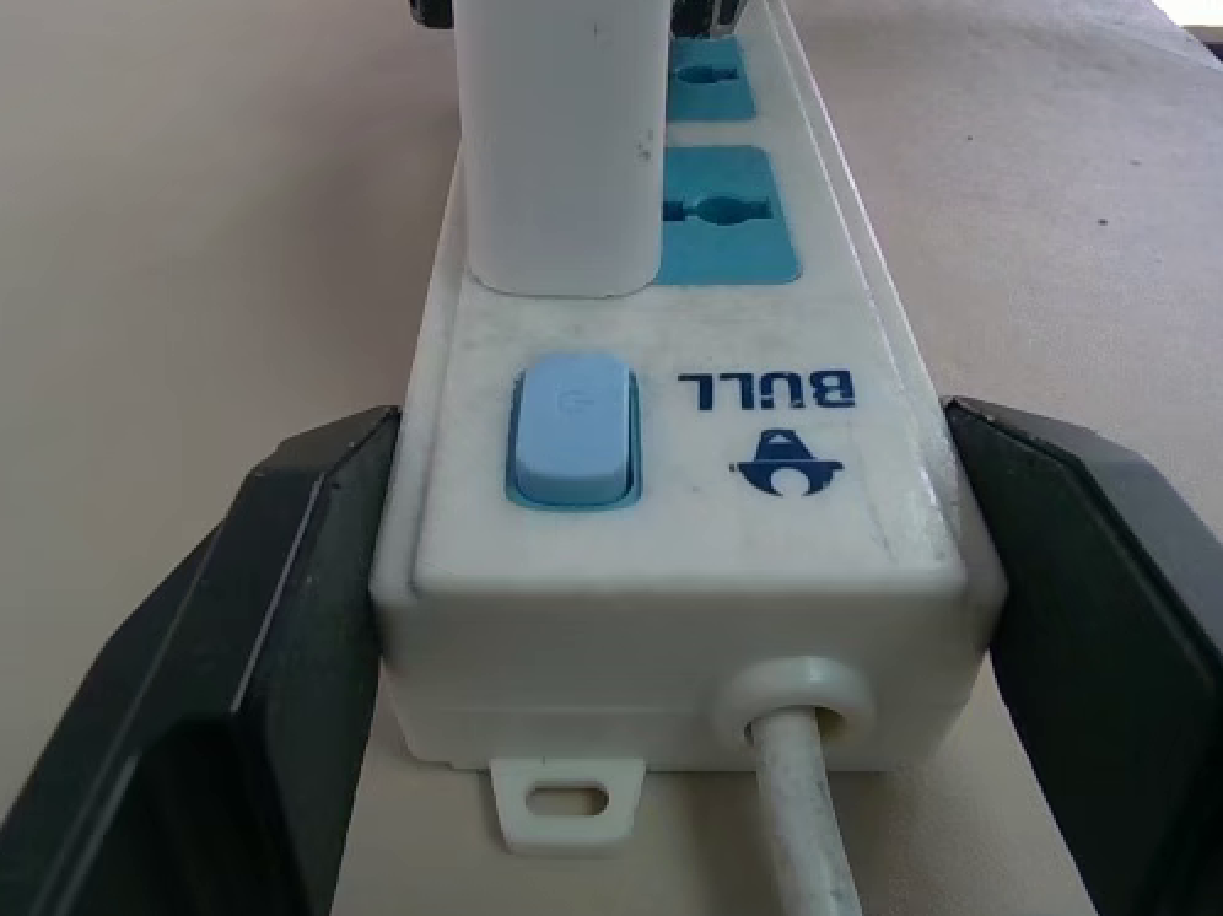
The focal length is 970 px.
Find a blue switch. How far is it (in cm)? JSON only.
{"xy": [570, 460], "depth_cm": 9.1}
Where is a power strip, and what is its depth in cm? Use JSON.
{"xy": [796, 558], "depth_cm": 8.5}
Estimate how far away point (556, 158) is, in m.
0.105
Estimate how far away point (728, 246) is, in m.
0.123
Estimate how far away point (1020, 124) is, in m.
0.210
